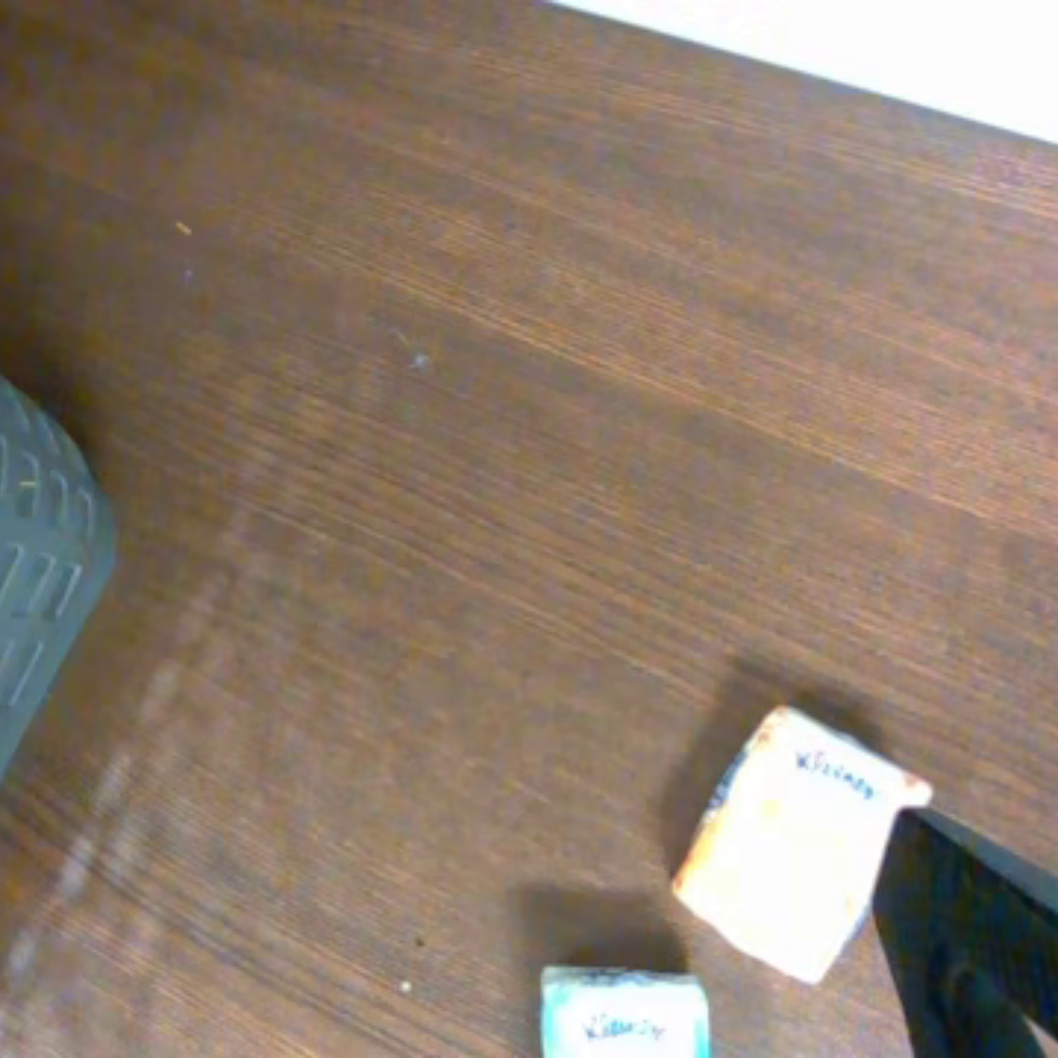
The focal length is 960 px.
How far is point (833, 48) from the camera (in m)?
0.379
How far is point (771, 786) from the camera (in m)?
0.319
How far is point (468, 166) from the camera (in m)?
0.411
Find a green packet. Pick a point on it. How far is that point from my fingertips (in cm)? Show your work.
Where the fingertips would meet: at (402, 869), depth ≈ 9.5 cm
Green packet: at (618, 1012), depth ≈ 31.4 cm
Forward = object depth − fingertip depth = 31.4 − 9.5 = 21.9 cm
Right of the fingertips ≈ 6.9 cm
Down from the fingertips ≈ 12.5 cm
Straight-line distance = √(forward² + right² + down²) = √(21.9² + 6.9² + 12.5²) = 26.1 cm
